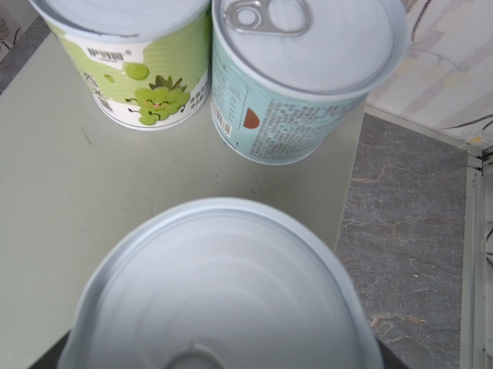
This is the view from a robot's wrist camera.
Could you work out the full three-part move from my fingertips to the teal can @ <310, 41>? A rough figure will do.
Answer: Right: 4 cm, then up: 9 cm, then forward: 4 cm.
My fingers vs the green can @ <130, 25>: how far apart, left to right? A rough figure will do.
Answer: Left: 3 cm.
Where is the green can @ <130, 25> vertically relative to where my hand is pointing, in the wrist camera image? A rough figure will do.
Answer: Up: 9 cm.
If I'm looking through this camera, how far away is the green can @ <130, 25>? A rough figure will do.
Answer: Approximately 9 cm.
